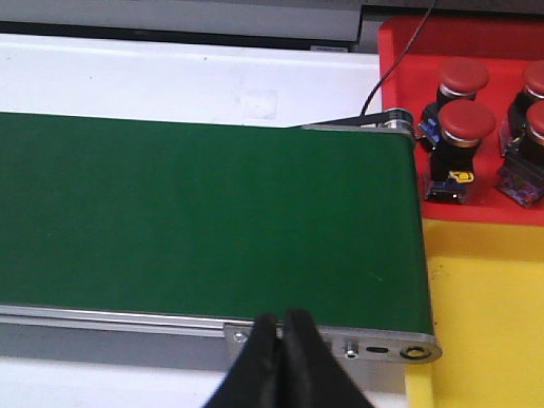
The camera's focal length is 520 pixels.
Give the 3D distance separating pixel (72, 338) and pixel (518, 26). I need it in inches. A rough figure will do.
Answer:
~19 inches
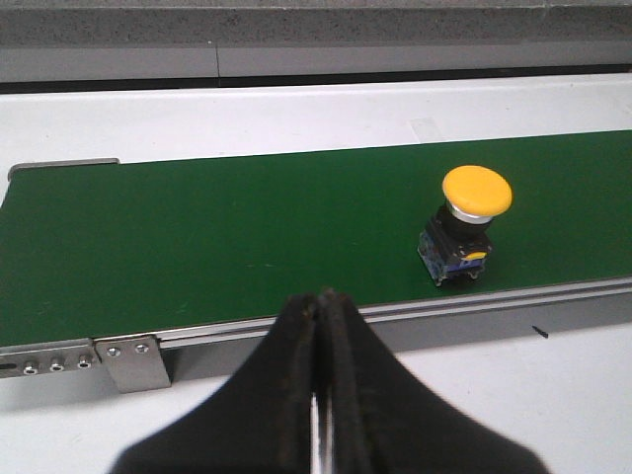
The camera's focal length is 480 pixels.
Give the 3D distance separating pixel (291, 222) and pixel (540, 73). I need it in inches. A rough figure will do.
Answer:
~18 inches
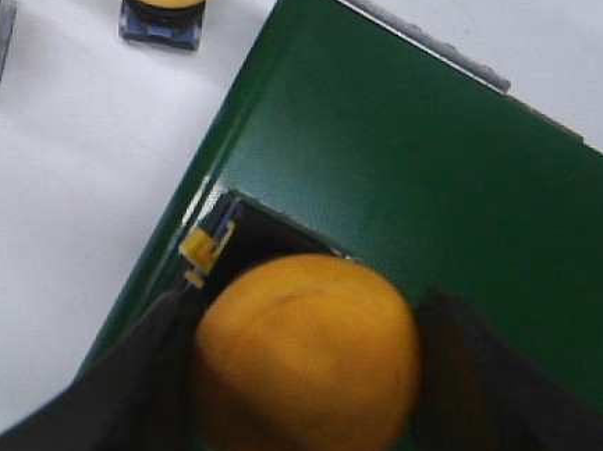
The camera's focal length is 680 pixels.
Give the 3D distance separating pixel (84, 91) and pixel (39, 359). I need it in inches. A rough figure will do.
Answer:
~4 inches
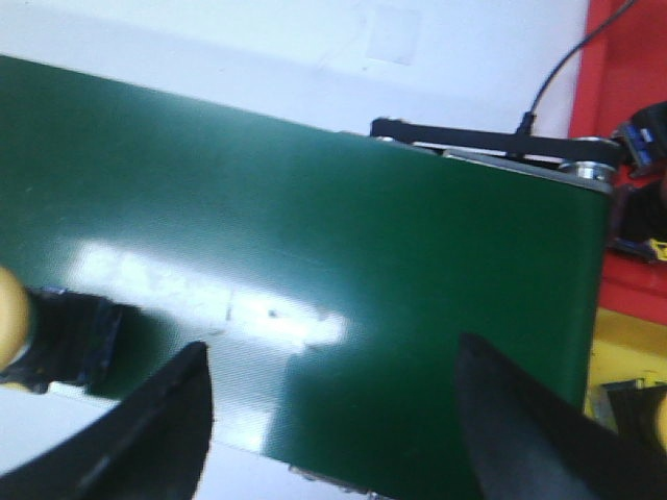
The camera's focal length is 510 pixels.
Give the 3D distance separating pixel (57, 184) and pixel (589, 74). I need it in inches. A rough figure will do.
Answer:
~11 inches
